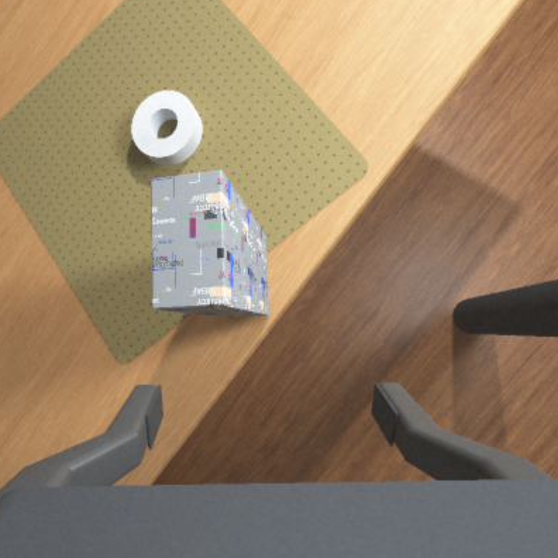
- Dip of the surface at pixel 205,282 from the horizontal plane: 0 degrees
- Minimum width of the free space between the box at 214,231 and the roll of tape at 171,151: 0.095 m
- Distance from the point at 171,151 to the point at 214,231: 0.197 m
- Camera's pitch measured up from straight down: 11 degrees
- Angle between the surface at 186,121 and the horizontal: 1 degree
